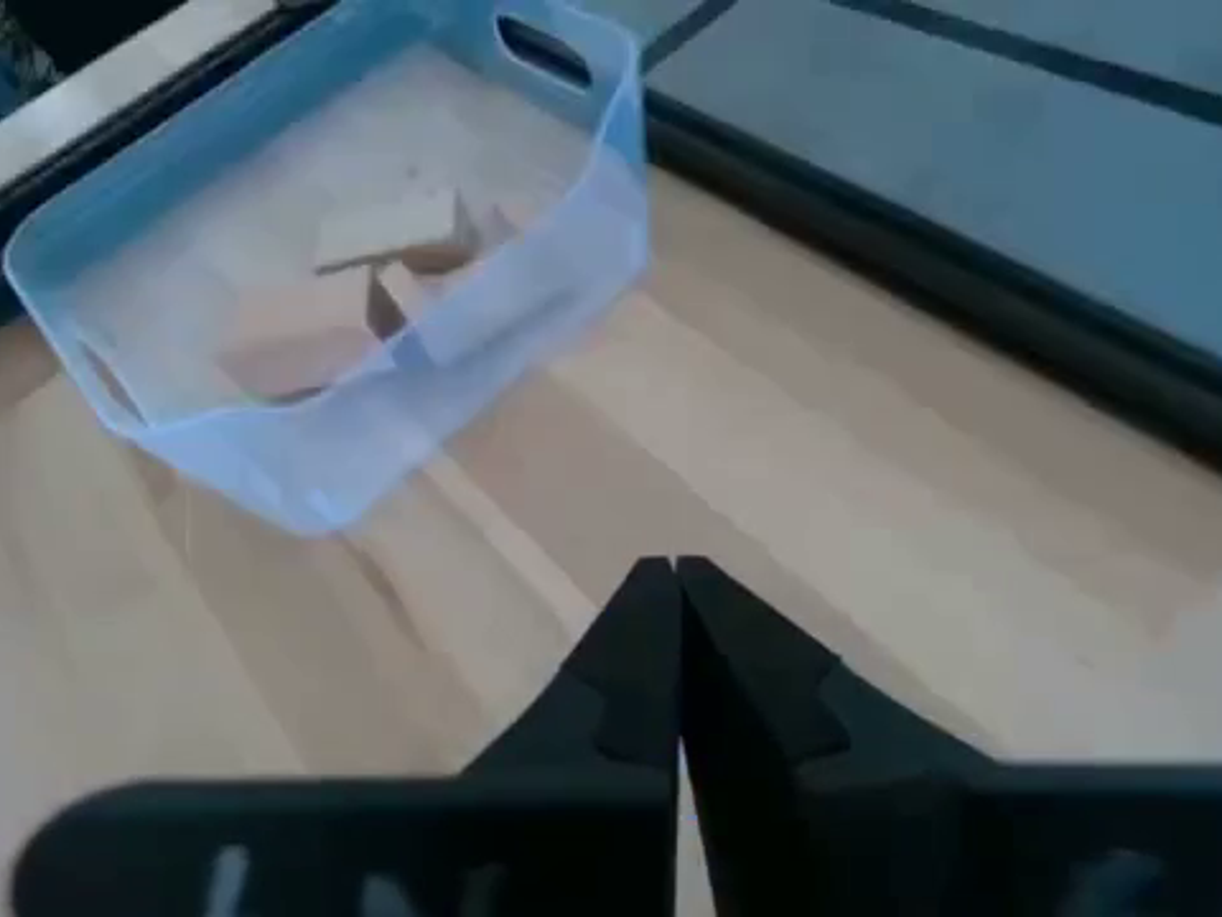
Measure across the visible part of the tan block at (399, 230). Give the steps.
Real size ≈ 6.3 cm
Endpoints: (322, 230), (474, 230)
Size in the image = 474 - 322 = 152 px
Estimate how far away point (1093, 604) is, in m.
0.209
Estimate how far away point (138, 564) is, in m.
0.286
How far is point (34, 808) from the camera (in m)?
0.245
